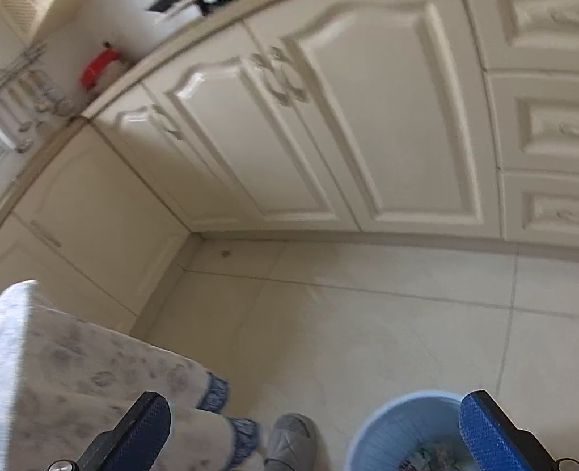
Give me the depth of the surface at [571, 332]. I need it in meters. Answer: 0.569 meters
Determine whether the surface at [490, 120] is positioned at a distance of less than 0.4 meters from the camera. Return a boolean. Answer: false
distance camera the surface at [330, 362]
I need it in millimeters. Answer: 829 millimeters
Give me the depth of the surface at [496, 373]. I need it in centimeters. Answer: 61.0 centimeters
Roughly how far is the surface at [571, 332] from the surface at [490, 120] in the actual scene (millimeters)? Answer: 495 millimeters
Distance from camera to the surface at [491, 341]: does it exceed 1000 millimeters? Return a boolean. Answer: false
